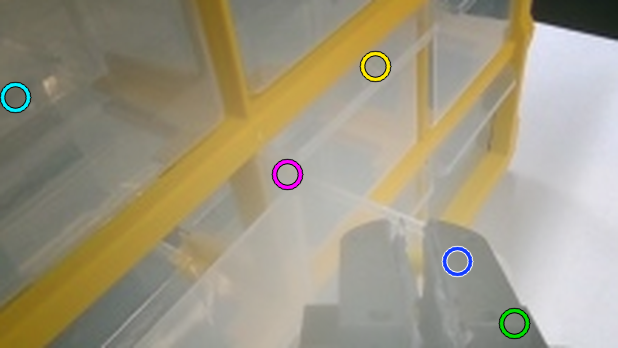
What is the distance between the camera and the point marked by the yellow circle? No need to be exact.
approx. 25 cm
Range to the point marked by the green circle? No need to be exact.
approx. 8 cm
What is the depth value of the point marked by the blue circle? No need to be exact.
approx. 9 cm
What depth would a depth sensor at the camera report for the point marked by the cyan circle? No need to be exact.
approx. 14 cm
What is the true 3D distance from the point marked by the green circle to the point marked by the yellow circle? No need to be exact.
approx. 19 cm
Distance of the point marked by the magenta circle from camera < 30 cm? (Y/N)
Y
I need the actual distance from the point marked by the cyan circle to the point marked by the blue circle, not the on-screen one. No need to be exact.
approx. 10 cm
